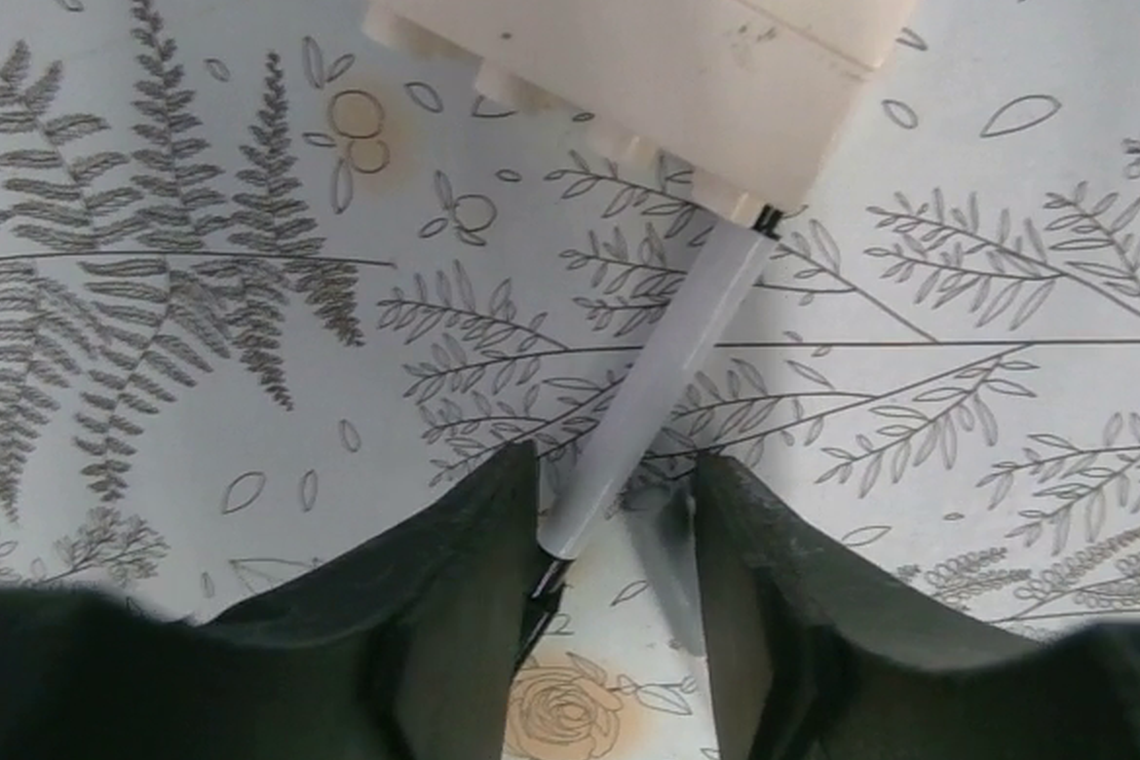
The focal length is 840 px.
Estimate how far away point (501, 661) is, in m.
0.12
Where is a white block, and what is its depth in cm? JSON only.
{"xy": [647, 30], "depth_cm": 9.8}
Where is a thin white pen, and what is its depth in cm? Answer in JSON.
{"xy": [677, 361], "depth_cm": 14.4}
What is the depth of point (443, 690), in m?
0.09
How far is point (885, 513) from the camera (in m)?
0.15
